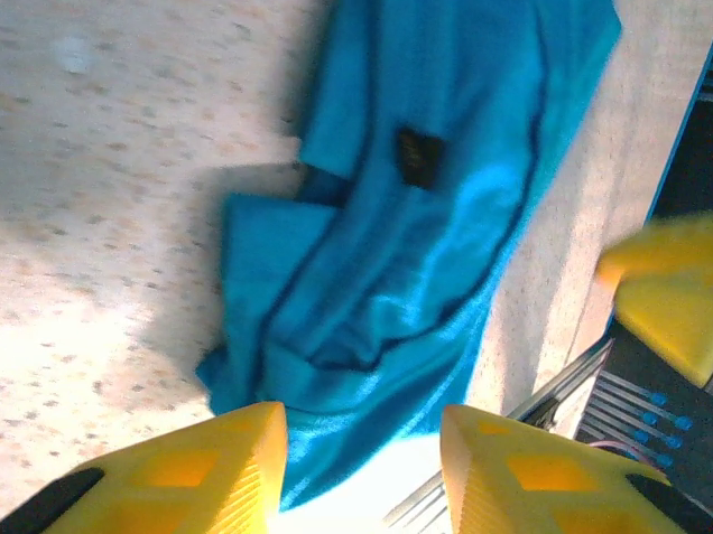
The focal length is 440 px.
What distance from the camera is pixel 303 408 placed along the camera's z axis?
139 millimetres

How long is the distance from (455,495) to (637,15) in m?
0.39

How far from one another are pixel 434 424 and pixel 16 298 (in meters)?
0.18

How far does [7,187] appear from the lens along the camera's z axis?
10.2 centimetres

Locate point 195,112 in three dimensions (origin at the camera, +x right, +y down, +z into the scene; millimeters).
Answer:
(-47, -45, 127)

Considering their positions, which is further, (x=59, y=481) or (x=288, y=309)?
(x=288, y=309)

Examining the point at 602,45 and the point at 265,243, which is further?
the point at 602,45

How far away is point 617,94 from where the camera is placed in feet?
1.15

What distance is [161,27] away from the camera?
113 mm

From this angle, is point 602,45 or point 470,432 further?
point 602,45

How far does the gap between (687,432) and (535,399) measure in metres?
0.34

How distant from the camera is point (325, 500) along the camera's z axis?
254 mm

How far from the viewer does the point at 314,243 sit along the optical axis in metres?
0.15

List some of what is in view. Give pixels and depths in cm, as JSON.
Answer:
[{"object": "t-shirt", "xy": [413, 222], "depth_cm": 14.7}]

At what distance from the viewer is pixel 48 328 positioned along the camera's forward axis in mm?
119

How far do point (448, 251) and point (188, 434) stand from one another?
11.2 cm

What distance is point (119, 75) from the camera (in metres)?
0.11

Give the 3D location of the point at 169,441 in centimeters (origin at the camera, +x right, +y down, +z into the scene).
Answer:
(-3.1, 2.9, 7.2)
